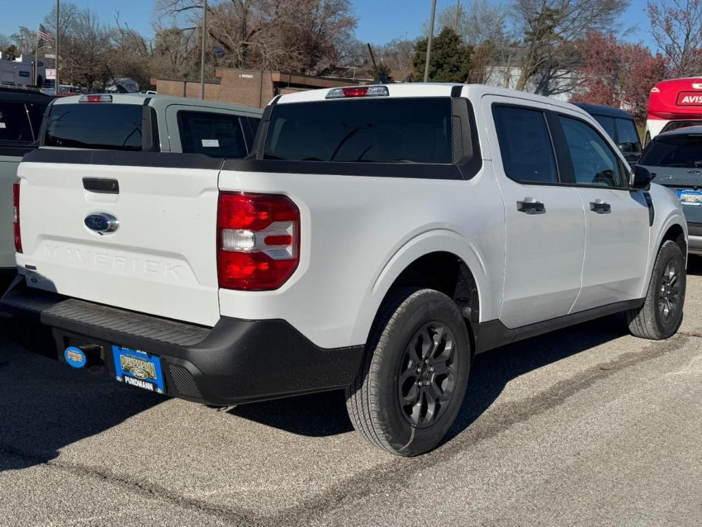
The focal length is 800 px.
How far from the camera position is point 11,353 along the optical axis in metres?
5.80

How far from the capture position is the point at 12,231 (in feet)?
17.2

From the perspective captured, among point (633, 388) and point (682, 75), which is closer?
point (633, 388)

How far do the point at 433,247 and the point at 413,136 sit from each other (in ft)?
3.03

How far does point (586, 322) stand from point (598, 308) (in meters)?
1.81

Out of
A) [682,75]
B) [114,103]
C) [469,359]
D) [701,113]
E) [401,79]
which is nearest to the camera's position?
[469,359]

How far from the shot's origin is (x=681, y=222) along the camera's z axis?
21.4ft

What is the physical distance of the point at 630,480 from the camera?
3.82m

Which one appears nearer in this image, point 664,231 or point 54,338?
point 54,338

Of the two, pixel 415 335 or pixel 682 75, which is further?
pixel 682 75

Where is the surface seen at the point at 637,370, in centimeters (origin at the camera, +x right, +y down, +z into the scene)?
(206, 77, 574)

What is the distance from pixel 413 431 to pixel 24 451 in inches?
76.1

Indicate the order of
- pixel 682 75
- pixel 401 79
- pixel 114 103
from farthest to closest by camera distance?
pixel 401 79
pixel 682 75
pixel 114 103

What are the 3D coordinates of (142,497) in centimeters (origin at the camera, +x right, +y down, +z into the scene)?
(-91, 102, 347)

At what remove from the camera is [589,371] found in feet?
18.6

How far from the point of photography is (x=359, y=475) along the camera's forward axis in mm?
3785

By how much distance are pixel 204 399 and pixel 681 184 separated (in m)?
7.81

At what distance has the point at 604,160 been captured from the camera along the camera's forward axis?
219 inches

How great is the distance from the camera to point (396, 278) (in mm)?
3787

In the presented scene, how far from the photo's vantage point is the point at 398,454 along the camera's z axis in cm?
393

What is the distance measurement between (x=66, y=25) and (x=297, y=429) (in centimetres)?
6299

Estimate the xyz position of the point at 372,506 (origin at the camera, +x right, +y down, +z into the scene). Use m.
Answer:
(0.09, 1.06, 3.46)

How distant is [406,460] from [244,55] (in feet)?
174
